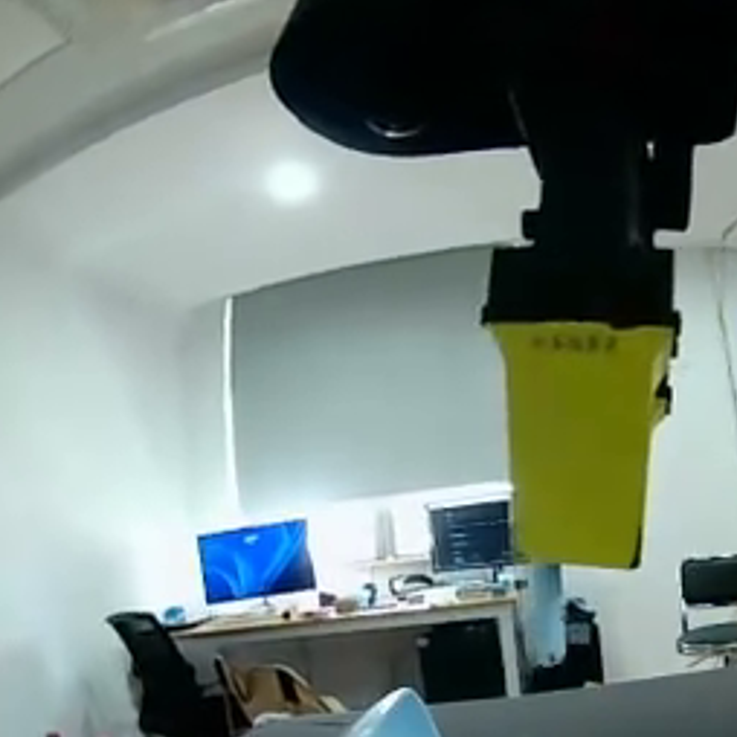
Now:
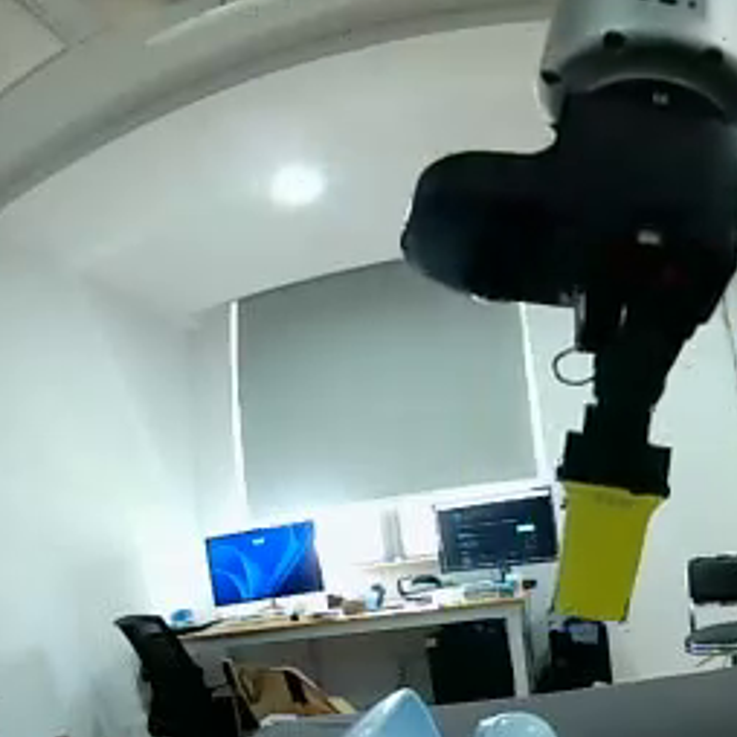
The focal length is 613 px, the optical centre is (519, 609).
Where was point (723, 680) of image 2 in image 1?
[717, 680]
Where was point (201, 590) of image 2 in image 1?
[193, 588]
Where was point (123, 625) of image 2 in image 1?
[114, 622]
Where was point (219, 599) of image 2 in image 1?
[210, 596]
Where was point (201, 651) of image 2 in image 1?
[193, 648]
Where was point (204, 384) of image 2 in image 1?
[197, 383]
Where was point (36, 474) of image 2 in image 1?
[29, 470]
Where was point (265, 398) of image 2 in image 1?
[257, 397]
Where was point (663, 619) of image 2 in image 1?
[655, 620]
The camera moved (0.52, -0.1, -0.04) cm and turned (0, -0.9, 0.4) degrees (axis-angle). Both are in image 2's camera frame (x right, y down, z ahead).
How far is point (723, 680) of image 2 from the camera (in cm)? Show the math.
Match in image 1: (717, 680)
Lens distortion: too large to triangulate
Depth by eye ≈ 63.1 cm
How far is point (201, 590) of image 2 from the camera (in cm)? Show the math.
Match in image 1: (193, 588)
Lens distortion: too large to triangulate
Depth by eye ≈ 287.9 cm
